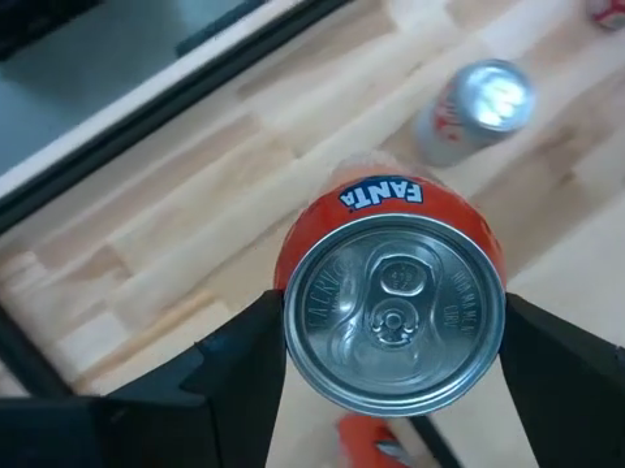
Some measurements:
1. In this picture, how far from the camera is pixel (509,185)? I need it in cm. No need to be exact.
Roughly 42cm from the viewpoint.
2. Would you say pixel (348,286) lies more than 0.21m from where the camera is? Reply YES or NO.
NO
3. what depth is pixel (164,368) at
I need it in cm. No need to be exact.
About 7cm from the camera.
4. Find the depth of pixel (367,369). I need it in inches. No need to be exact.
It's 4in away.
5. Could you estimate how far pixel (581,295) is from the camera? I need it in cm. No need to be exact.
Somewhere near 42cm.
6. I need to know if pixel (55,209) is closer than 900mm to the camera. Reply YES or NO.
YES
